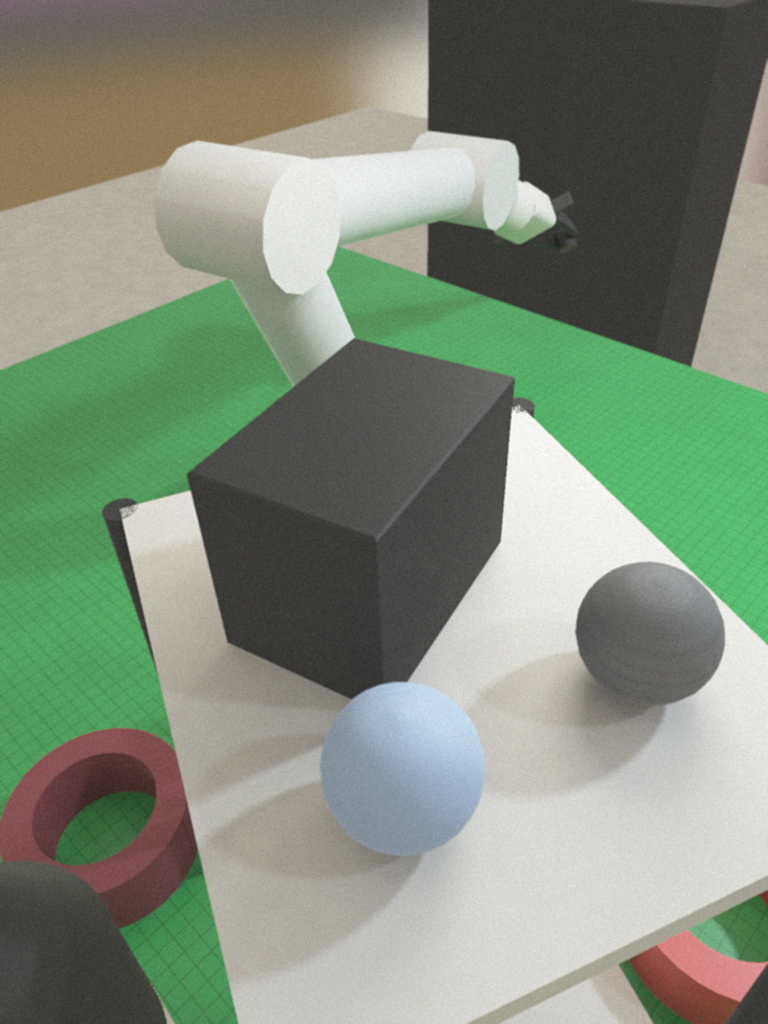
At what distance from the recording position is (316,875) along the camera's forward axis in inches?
8.03

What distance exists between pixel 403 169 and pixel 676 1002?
595mm

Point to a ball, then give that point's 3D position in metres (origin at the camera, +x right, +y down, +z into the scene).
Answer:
(650, 633), at (0.073, 0.033, 0.215)

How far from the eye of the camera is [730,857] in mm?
204

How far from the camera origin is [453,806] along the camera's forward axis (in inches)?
7.33

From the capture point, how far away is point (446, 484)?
0.744ft

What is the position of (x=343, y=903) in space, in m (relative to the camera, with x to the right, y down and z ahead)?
(-0.010, 0.099, 0.198)

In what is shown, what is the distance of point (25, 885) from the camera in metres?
0.238

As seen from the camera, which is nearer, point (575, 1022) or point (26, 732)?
point (575, 1022)

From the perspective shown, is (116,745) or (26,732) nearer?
(116,745)

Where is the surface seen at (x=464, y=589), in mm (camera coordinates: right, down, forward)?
(28, 27, 275)

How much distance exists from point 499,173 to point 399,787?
27.48 inches

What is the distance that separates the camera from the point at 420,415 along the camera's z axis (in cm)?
23.7

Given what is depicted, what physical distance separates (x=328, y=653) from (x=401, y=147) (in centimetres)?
528.8

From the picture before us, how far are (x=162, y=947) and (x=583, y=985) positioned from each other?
0.247 meters

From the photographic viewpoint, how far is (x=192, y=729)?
0.240 meters

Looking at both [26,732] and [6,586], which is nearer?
[26,732]

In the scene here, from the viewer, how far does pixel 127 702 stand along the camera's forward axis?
23.97 inches
